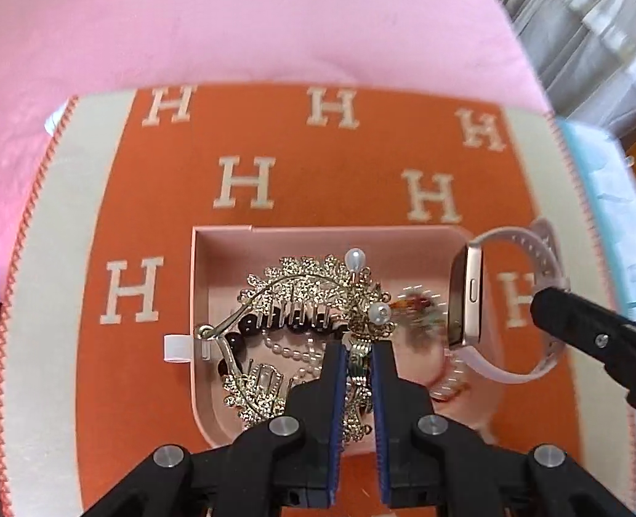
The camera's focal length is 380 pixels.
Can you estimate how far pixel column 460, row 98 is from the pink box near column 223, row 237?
I get 11.3 inches.
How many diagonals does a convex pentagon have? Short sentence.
A convex pentagon has five diagonals.
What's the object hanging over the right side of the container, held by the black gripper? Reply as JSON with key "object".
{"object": "smartwatch"}
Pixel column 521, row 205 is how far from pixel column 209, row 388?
It's about 11.6 inches.
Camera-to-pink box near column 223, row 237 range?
I'd say 8.6 inches.
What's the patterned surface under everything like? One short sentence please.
It's an orange and cream cloth with pale letter H's on it.
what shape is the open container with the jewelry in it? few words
rectangular with rounded corners
